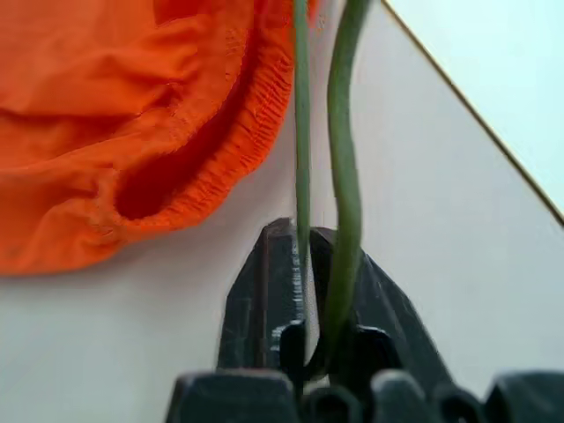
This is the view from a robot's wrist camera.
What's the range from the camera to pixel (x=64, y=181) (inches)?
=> Around 4.8 in.
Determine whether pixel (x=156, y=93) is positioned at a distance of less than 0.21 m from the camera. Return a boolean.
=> True
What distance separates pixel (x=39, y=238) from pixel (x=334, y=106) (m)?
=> Around 0.114 m.
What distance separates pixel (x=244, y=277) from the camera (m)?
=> Around 0.070 m.
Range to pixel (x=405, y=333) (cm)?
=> Around 5.9 cm.
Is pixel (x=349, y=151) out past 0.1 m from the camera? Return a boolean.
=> False
